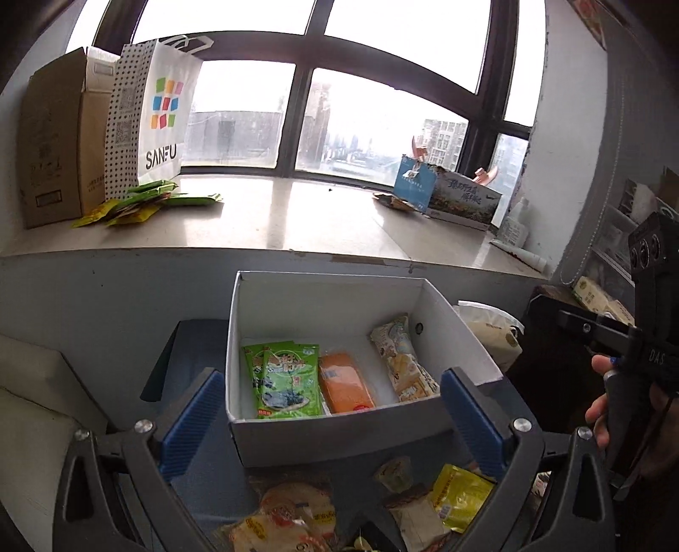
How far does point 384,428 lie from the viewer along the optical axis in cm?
22.8

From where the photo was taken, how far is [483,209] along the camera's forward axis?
75.7cm

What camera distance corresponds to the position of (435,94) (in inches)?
27.88

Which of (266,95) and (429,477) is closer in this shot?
(429,477)

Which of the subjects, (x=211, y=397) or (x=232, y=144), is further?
(x=232, y=144)

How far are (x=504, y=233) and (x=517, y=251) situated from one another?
0.092 meters

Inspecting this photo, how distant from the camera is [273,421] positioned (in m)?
0.170

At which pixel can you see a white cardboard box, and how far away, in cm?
(272, 323), 37.6 cm

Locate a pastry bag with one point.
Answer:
[292, 515]

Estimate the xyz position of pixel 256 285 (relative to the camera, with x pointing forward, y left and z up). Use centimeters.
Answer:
(33.3, 10.4, 1.2)

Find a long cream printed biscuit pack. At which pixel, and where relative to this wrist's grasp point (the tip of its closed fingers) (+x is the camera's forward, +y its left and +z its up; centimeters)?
(402, 359), offset (22.1, -9.5, -5.6)

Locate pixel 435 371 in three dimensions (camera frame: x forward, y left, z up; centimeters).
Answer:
(36.9, -15.5, -11.9)

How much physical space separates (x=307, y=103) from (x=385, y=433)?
2.962 feet

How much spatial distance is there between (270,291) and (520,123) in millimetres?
1090

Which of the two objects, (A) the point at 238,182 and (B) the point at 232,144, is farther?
(B) the point at 232,144

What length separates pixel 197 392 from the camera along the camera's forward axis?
0.084 metres

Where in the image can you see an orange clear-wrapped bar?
(345,387)

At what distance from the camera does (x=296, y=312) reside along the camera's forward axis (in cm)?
37.5

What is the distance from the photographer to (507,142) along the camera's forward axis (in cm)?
73.8

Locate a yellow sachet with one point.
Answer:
(459,495)

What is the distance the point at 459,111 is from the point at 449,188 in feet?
1.441

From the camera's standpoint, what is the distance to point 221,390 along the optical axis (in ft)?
0.335
